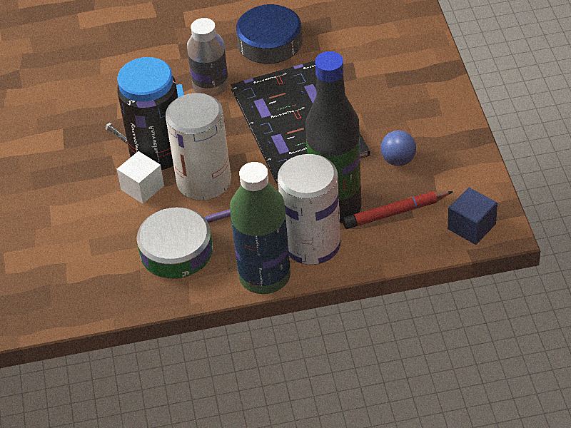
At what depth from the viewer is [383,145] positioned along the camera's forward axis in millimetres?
1763

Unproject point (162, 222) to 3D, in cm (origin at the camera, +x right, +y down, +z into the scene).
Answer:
(-14.2, 0.9, 169.8)

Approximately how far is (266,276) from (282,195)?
9.5 cm

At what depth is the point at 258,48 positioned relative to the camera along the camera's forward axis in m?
1.89

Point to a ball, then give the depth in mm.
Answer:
(398, 148), 1752 mm

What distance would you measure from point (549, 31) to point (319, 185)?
5.143ft

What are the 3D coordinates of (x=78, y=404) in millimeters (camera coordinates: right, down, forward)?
(-350, 323, 2499)

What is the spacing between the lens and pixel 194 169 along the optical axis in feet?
5.64

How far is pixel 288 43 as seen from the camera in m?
1.90

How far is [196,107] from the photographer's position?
5.563 feet

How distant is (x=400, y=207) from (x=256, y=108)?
9.71 inches

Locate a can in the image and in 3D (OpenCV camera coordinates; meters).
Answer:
(198, 146), at (-0.099, -0.077, 1.690)

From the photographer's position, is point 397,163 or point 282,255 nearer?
point 282,255

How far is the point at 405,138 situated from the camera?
5.763 feet

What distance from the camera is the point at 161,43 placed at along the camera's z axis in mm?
1954

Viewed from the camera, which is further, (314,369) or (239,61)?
(314,369)

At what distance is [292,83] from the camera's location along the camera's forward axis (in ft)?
6.16

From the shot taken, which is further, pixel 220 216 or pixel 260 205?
pixel 220 216

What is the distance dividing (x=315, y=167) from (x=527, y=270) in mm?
1099
